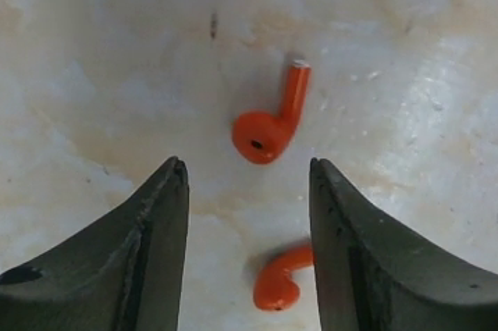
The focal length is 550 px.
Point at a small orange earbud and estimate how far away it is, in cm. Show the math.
Location: (277, 291)
Edge pixels: (269, 310), (292, 250)
Size in pixels = √((292 − 269)² + (310 − 250)²) = 64 px
Physical size ≈ 2.1 cm
Distance from the camera = focal length × physical size ÷ size in pixels = 550 × 2.1 ÷ 64 = 18.0 cm
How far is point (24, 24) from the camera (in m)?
0.15
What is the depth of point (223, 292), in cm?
18.3
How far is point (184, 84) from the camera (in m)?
0.16
